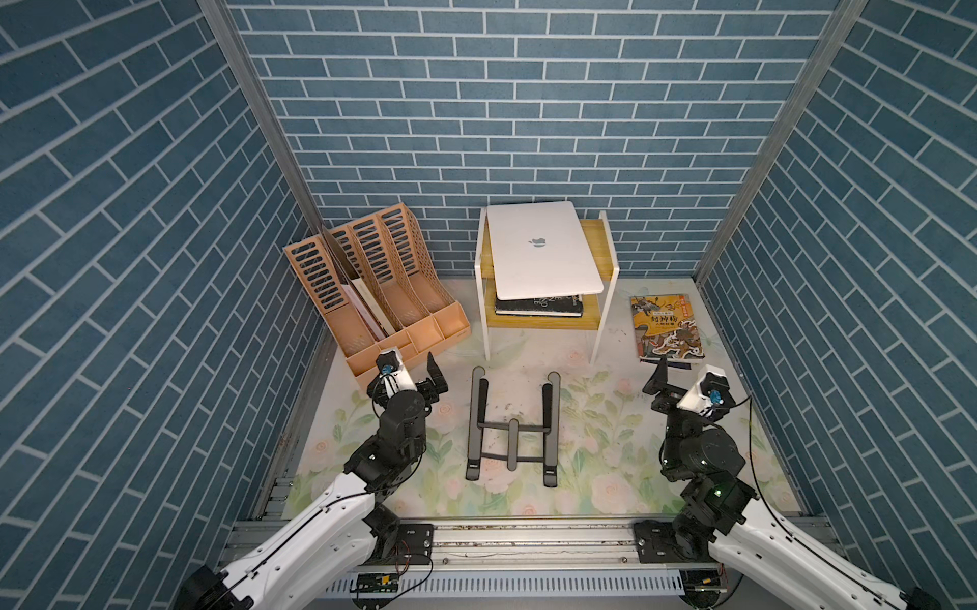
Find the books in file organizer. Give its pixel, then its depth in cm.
(379, 329), 94.0 cm
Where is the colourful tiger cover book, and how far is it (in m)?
(667, 327), 1.084 m
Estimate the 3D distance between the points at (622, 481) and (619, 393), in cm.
21.6
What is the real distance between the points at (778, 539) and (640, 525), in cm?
29.6
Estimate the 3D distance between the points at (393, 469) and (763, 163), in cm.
109.2
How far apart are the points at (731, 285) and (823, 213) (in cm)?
35.0
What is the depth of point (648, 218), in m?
1.098
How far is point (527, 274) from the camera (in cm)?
76.4
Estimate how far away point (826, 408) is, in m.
0.776
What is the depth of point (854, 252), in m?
0.717
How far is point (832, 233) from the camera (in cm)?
76.2
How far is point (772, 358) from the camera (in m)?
0.940
